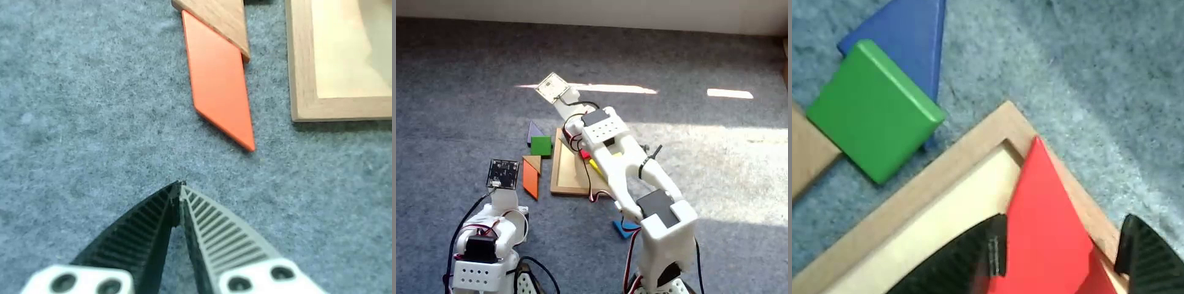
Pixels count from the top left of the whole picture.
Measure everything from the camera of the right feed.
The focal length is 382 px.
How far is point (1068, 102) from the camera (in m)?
0.149
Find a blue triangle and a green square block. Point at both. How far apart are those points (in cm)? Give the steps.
Blue triangle: at (905, 21), depth ≈ 13.1 cm
Green square block: at (876, 111), depth ≈ 12.4 cm
Offset across the image ≈ 3.2 cm
Depth offset = 13.1 - 12.4 = 0.7 cm
Total distance = √(offset across the image² + depth offset²) = √(3.2² + 0.7²) = 3.3 cm
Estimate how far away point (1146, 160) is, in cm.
15.4
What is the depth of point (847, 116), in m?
0.126
